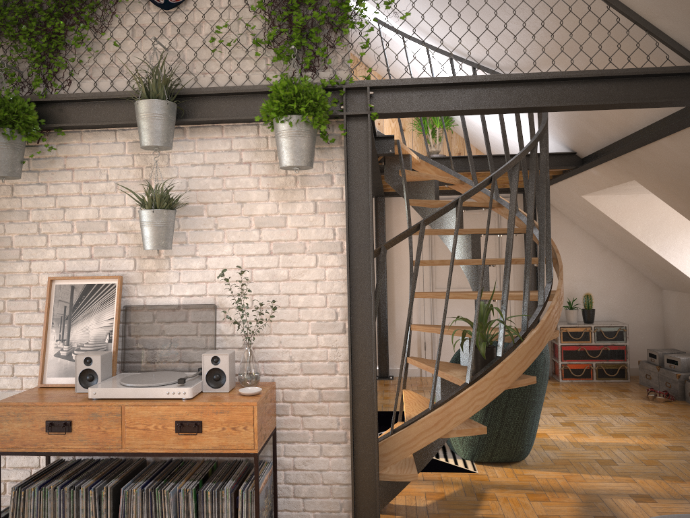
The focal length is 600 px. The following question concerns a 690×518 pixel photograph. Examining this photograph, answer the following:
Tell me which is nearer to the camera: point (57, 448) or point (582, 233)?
point (57, 448)

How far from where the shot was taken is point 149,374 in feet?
10.0

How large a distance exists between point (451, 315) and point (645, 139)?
4191 mm

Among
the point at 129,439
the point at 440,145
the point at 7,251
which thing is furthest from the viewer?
the point at 440,145

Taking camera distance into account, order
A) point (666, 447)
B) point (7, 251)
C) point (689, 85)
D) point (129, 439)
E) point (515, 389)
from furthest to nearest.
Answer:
point (666, 447) > point (515, 389) > point (7, 251) > point (689, 85) > point (129, 439)

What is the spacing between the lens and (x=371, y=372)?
3.10 metres

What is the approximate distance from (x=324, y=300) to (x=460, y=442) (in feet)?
6.94

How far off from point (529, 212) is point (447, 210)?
643 mm

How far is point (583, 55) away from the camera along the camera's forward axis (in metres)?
3.79

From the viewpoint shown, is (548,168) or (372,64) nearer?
(548,168)

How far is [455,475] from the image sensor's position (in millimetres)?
4348

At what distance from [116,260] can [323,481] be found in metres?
1.63

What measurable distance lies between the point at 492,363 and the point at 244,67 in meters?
2.15

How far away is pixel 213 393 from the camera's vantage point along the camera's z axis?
2.92 m

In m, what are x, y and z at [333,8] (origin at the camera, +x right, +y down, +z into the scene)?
(-0.06, -1.21, 3.21)

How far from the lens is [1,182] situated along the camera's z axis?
3341 millimetres

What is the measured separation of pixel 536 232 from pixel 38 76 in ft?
11.3

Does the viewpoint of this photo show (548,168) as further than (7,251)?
Yes

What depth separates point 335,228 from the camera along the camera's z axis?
125 inches

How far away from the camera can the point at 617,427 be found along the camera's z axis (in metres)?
5.39

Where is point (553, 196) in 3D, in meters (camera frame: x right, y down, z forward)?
(2.53, -0.45, 7.26)

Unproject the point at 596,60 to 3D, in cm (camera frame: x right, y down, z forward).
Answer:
(157, -108, 373)

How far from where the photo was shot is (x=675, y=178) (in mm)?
4439
